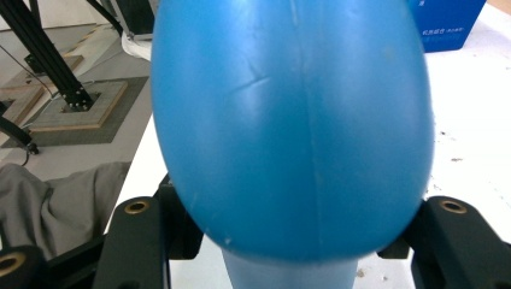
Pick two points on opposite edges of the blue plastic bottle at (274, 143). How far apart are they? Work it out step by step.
True size ≈ 6.2 cm
Opposite edges: (160, 143), (432, 143)
Size in pixels = 432 − 160 = 272 px
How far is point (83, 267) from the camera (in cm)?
6.7
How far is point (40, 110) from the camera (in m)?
1.52
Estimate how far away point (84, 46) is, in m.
2.12
